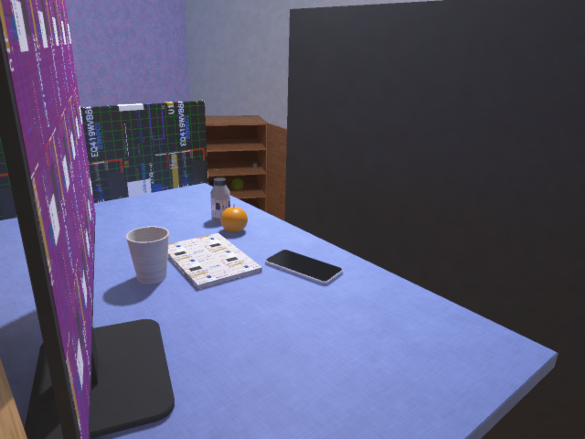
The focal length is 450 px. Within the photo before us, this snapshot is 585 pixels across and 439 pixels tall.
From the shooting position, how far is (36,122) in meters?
0.281

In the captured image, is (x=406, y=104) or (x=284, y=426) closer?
(x=284, y=426)

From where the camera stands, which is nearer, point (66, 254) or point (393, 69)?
point (66, 254)

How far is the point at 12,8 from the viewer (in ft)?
0.808

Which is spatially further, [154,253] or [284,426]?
[154,253]

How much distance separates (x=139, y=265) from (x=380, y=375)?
477mm

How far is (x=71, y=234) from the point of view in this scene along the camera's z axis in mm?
402

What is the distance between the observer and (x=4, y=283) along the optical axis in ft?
2.773

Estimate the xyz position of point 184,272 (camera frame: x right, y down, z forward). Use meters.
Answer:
(-0.217, 0.105, 0.897)

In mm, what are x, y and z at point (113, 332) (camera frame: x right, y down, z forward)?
(-277, 175, 696)

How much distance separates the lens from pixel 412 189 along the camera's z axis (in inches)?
50.35

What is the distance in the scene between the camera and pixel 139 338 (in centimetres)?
68.3

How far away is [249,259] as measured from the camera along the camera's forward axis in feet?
3.093

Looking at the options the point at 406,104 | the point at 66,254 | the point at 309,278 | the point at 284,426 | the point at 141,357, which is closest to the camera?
the point at 66,254

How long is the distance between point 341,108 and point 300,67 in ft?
0.775

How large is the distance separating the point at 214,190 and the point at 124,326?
1.596 feet

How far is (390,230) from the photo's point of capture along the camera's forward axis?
1.375 metres

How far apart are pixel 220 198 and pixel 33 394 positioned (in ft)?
2.096

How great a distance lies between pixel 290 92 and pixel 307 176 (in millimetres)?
305

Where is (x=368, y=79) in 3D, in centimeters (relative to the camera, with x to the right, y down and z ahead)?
(22.4, -41.2, 131.6)

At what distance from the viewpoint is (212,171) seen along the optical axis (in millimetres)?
2769

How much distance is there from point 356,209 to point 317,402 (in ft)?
3.092

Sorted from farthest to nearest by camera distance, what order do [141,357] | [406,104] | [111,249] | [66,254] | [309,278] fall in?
[406,104], [111,249], [309,278], [141,357], [66,254]
